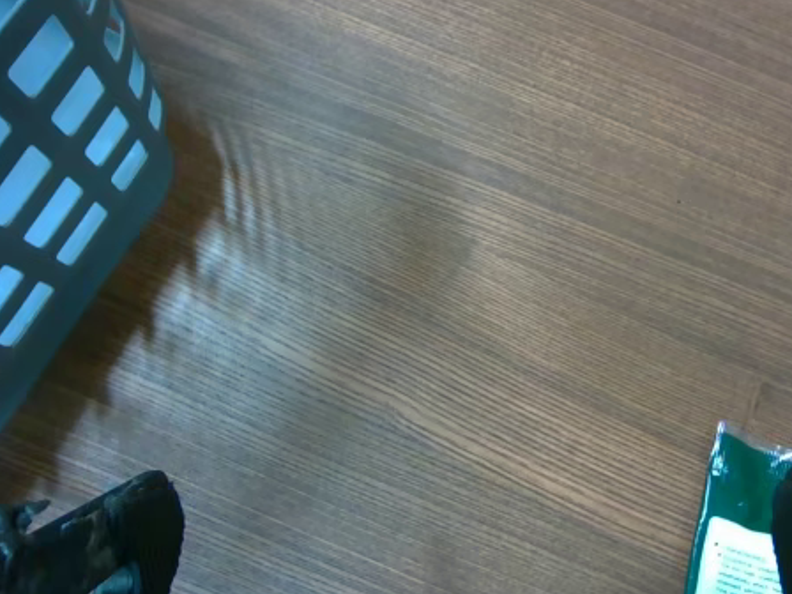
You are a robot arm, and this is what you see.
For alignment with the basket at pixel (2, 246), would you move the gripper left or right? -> left
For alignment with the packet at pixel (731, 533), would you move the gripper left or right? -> right
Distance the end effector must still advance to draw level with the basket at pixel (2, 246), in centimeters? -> 10.5
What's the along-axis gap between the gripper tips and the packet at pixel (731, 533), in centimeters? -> 11.9
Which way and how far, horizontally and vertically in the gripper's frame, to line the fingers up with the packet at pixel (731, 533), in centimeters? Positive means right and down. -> (11.7, 14.0)
